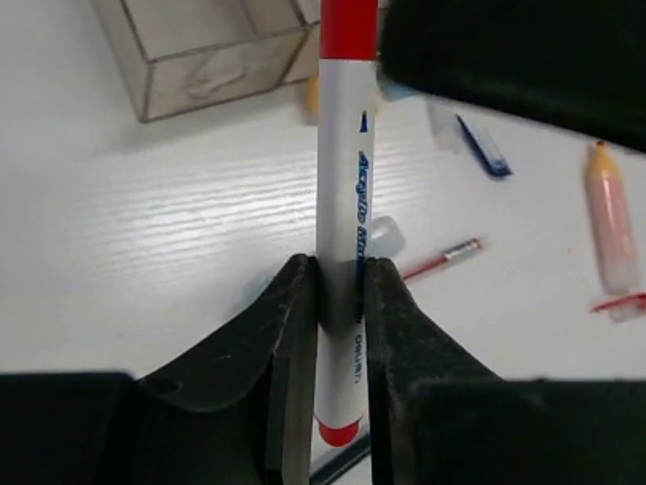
Q1. The spot at pixel <238, 163> to the spot at pixel <224, 5>, how far in centimeters?
A1. 9.7

Q2. What's the z-distance of the spot at pixel <283, 353> from the camera in centimeters?
A2. 8.9

Q3. i need the depth for the spot at pixel <224, 5>
Give it in centimeters.
A3. 35.5

Q4. How far off is the spot at pixel <187, 182> from the spot at pixel <225, 345> in centimeters?
A4. 24.0

Q5. Looking at this photo, what's the depth of the spot at pixel <329, 407> in centimeters?
A5. 15.1

Q6. nearer the camera? the spot at pixel <238, 163> or the spot at pixel <225, 345>
A6. spot at pixel <225, 345>

